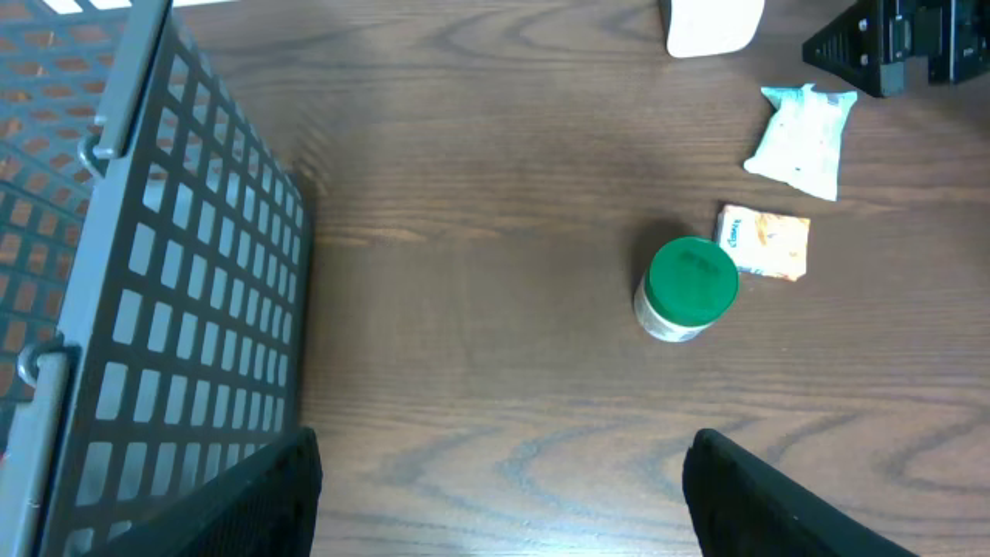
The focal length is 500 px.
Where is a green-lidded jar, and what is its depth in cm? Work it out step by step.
Pixel: (689, 287)
Opposite edges: (654, 259), (715, 320)
Apparent size = √((715 − 654)² + (320 − 259)²) = 86 px
True size ≈ 6.2 cm
Distance from the camera = focal length × true size / apparent size = 500 × 6.2 / 86 = 36.0 cm
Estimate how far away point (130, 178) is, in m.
0.232
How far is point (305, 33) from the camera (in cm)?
59.4
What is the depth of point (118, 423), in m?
0.226
